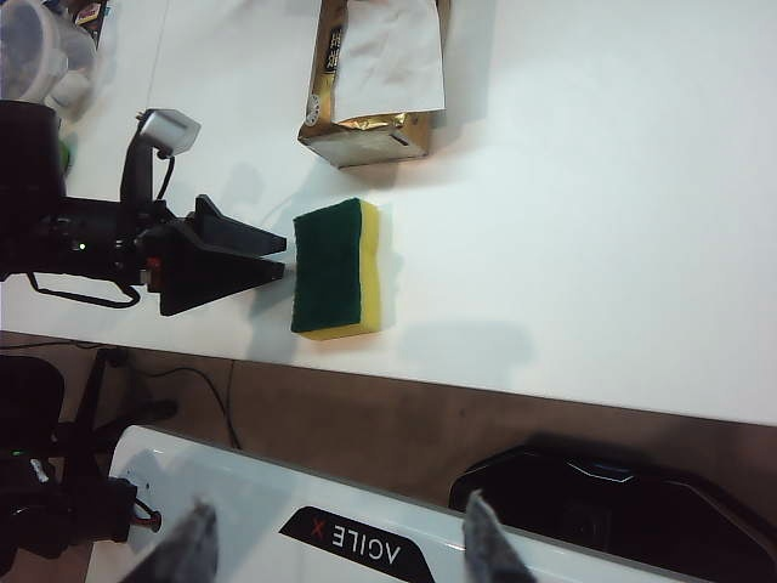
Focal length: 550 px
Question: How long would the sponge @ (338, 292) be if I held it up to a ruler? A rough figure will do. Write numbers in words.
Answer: Eleven centimetres.

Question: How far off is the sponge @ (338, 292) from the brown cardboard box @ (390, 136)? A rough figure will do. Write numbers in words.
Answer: Twelve centimetres.

